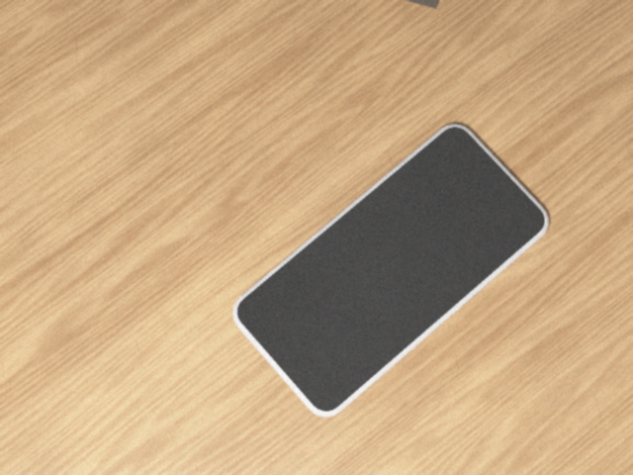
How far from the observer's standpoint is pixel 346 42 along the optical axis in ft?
2.566

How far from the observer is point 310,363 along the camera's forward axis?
72.7cm

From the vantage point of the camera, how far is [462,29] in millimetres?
785

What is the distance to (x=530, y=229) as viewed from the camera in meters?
0.747

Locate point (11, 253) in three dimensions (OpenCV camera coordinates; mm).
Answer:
(-156, 8, 749)

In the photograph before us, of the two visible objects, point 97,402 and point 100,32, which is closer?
point 97,402

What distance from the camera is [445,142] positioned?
75.9 centimetres

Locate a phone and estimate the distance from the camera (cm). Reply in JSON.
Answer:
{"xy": [390, 269], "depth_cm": 74.1}

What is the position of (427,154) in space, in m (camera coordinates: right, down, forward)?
(0.058, -0.043, 0.757)

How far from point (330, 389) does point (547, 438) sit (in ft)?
0.363

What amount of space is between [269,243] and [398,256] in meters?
0.067

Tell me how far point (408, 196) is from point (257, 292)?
0.303 feet

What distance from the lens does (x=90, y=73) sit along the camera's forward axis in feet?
2.545

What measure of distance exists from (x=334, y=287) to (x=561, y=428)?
0.133 meters

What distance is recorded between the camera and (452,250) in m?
0.743

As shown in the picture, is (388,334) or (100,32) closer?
(388,334)

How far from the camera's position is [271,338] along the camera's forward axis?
730 millimetres
